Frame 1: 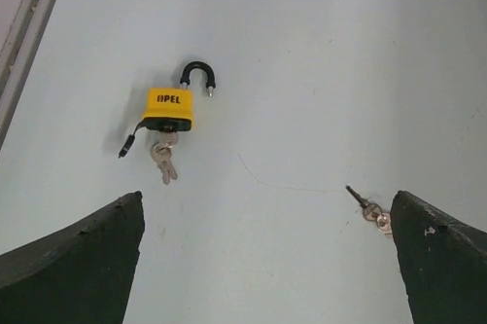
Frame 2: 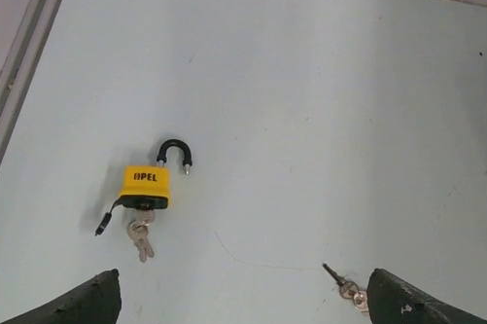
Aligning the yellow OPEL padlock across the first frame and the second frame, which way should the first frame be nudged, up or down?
down
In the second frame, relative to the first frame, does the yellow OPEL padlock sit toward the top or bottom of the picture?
bottom
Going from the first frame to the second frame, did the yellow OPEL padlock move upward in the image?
no
